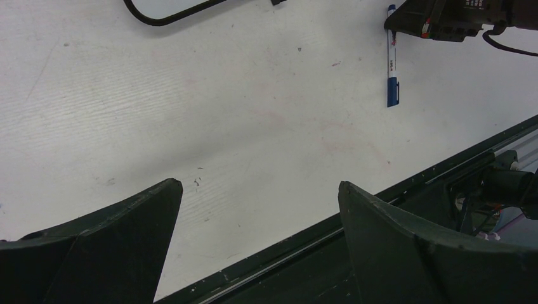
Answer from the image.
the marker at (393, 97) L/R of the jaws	right
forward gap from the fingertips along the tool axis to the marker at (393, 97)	23.4 centimetres
